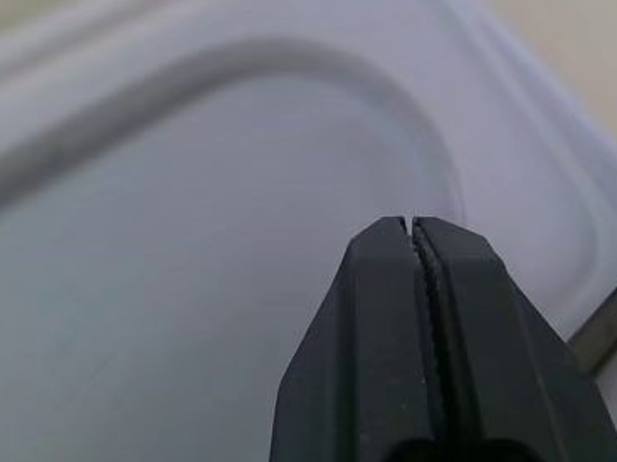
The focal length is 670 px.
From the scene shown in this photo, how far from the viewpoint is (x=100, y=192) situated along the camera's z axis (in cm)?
10.4

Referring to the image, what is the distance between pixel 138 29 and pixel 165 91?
15mm

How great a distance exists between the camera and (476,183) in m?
0.116

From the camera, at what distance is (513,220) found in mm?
115

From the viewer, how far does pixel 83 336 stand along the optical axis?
0.094m

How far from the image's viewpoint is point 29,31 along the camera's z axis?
114mm

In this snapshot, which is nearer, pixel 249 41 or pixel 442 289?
pixel 442 289

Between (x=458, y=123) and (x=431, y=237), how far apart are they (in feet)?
0.144

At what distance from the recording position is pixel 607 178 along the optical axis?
0.424 feet

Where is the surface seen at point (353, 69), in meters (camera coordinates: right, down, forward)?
(0.008, -0.029, 0.118)

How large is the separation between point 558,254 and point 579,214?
10 mm

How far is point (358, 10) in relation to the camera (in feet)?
0.410

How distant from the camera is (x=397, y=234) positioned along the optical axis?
0.085 m

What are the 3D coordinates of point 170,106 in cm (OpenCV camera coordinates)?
(-2.3, -2.1, 11.2)

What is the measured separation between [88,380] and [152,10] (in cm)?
6.6

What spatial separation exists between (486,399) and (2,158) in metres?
0.080

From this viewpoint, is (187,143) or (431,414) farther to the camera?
(187,143)

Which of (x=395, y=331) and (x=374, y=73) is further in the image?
(x=374, y=73)

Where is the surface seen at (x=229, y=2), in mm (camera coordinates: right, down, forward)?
(-15, -43, 124)

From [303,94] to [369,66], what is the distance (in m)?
0.014

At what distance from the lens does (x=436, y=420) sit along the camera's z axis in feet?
0.201
